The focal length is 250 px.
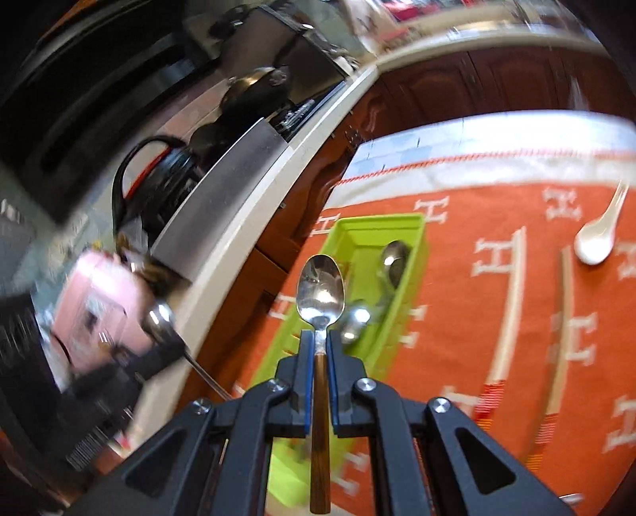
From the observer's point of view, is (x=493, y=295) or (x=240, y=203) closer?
(x=493, y=295)

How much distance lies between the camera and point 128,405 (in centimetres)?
8.7

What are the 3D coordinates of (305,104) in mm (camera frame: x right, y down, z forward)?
(-43, -562, 664)

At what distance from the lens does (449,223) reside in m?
0.246

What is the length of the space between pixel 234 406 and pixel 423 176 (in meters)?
0.356

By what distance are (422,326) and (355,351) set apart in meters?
0.072

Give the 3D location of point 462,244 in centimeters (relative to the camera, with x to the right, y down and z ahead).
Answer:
(15.2, -3.1, 22.3)

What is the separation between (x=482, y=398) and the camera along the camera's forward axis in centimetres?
13.9

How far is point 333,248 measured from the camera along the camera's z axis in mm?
295

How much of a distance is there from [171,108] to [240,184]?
700 mm

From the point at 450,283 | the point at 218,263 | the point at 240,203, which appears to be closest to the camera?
the point at 450,283

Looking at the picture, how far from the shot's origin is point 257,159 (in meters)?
0.429

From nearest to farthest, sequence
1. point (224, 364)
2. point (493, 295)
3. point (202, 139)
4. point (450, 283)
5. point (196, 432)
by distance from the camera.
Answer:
point (196, 432), point (493, 295), point (450, 283), point (224, 364), point (202, 139)

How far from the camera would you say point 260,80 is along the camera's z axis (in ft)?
1.619

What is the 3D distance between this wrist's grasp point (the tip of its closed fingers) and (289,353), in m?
0.144

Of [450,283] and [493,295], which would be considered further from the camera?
[450,283]

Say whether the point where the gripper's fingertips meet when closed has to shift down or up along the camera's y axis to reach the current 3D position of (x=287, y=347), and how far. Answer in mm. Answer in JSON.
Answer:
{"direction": "down", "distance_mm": 45}

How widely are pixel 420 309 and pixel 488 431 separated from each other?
133 mm

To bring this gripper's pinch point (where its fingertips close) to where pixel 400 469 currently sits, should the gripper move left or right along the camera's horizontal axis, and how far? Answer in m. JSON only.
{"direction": "right", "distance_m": 0.019}

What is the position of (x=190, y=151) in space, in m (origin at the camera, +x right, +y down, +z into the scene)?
(-0.302, -0.289, 0.462)

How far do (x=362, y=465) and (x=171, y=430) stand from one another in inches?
7.24

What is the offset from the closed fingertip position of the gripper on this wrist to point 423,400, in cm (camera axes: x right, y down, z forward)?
(8.7, 7.0, 4.1)

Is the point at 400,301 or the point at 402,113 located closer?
the point at 400,301

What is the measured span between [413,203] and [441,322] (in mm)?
172

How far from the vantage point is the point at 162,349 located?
0.128m

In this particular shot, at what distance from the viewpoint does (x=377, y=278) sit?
0.271 metres

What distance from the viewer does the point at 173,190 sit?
0.424m
